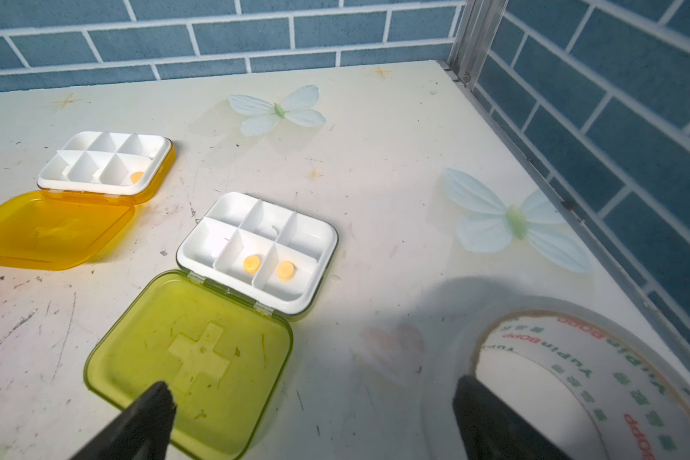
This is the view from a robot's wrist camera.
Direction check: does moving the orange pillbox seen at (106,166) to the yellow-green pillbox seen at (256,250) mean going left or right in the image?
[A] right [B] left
A
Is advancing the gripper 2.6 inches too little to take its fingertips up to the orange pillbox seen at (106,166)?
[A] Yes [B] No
A
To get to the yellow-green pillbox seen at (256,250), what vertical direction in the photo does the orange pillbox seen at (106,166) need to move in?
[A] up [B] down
B
